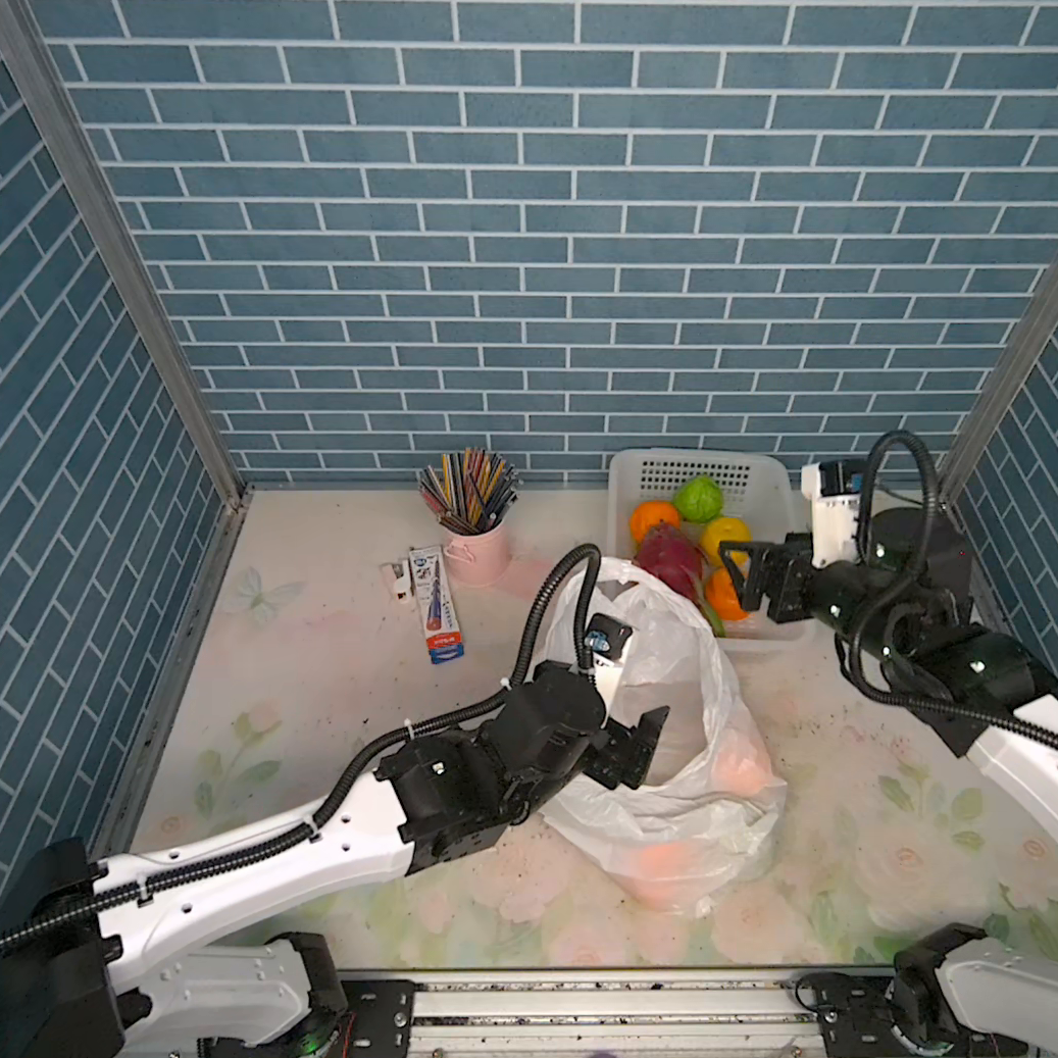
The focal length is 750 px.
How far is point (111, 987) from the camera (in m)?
0.392
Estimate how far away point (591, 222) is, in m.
0.928
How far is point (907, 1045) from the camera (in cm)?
72.9
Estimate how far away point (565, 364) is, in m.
1.094
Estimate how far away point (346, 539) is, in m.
1.169
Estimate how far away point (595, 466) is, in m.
1.253
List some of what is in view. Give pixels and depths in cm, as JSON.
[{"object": "pink pencil cup", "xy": [480, 559], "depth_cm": 105.0}, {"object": "toothpaste box", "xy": [435, 596], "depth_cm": 107.9}, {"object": "colored pencils bundle", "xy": [468, 491], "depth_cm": 105.5}, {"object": "small white eraser box", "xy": [398, 584], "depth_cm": 108.4}]
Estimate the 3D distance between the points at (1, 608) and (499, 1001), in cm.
64.4
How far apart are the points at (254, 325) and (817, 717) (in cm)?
92.5
